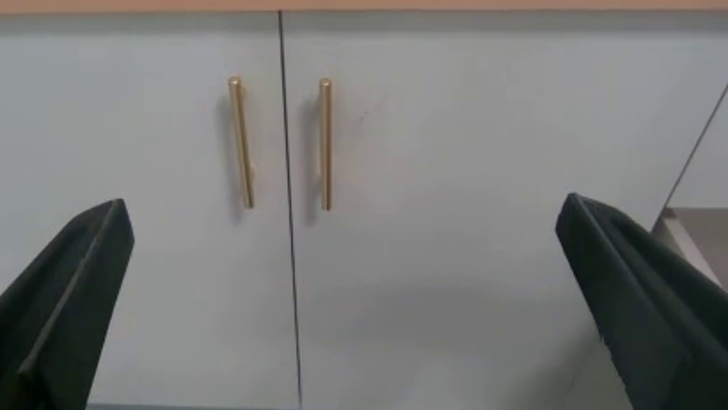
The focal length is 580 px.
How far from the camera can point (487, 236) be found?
2.244 ft

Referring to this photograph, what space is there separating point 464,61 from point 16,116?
447 mm

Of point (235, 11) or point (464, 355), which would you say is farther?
point (464, 355)

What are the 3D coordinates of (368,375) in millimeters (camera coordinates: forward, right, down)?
(865, 6, 263)

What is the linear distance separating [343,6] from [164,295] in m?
0.448

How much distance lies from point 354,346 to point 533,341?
0.253 meters

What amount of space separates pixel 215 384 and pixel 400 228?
423mm

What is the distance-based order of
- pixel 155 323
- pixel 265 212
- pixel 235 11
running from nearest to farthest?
pixel 235 11 < pixel 265 212 < pixel 155 323

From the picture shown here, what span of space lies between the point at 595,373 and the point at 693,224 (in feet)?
0.811

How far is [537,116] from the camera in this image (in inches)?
22.91

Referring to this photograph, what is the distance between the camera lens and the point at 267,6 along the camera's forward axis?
1.605 ft

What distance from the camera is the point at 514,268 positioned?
72.0 centimetres

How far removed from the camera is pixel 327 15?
506mm

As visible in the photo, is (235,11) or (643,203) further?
(643,203)

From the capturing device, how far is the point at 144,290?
720 mm

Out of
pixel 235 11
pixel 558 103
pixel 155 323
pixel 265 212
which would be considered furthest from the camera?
pixel 155 323

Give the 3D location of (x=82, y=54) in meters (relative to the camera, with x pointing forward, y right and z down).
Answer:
(0.516, -0.263, -0.142)

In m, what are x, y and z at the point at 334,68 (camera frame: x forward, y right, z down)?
(0.540, -0.028, -0.126)

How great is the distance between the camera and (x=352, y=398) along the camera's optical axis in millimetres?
904

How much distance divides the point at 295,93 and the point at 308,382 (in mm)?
500

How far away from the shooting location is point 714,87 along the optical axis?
22.56 inches

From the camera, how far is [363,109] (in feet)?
1.863

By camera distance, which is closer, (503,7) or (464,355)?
(503,7)
